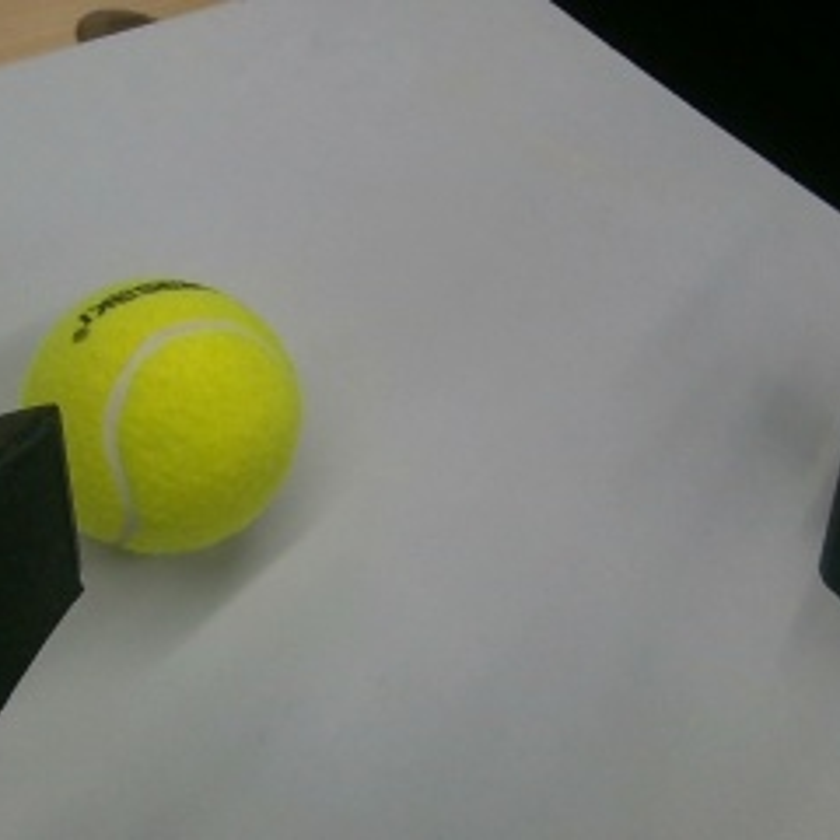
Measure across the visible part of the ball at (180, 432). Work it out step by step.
Actual size: about 6.3 cm
Edge pixels: (113, 289), (229, 536)
Size in pixels = sqrt((229 - 113)^2 + (536 - 289)^2) = 273 px
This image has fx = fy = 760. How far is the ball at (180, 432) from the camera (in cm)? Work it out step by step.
Distance from the camera = focal length * actual size / size in pixels = 760 * 6.3 / 273 = 17.5 cm
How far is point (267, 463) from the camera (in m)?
0.176
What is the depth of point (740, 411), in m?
0.311
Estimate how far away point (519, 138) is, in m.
0.370
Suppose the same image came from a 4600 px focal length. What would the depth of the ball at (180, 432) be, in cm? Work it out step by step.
Distance from the camera = focal length * actual size / size in pixels = 4600 * 6.3 / 273 = 106.2 cm
